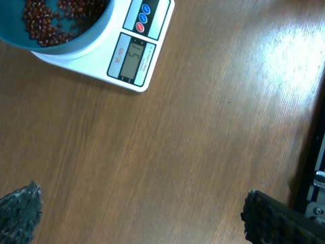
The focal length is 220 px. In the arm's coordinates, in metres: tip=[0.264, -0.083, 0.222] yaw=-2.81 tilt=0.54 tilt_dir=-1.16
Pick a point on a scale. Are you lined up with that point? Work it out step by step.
Scale: at (133, 57)
Where the gripper would land: (153, 157)
Gap right in the image ≈ -0.030 m
Gap up in the image ≈ 0.147 m
Image right, in the arm's axes = (cos(yaw), sin(yaw)) = (cos(-2.81), sin(-2.81)) = (-0.946, -0.326)
Image up, in the arm's axes = (-sin(yaw), cos(yaw)) = (0.326, -0.946)
Move = gap right × image right + gap up × image up = -0.030 × (-0.946, -0.326) + 0.147 × (0.326, -0.946) = (0.076, -0.129) m
Goal = tip + move = (0.264, -0.083) + (0.076, -0.129) = (0.340, -0.212) m
Distance to move = √(0.076² + (-0.129)²) = 0.150 m
Lined up (within 0.02 m)? 0.150 ≥ 0.02, so no
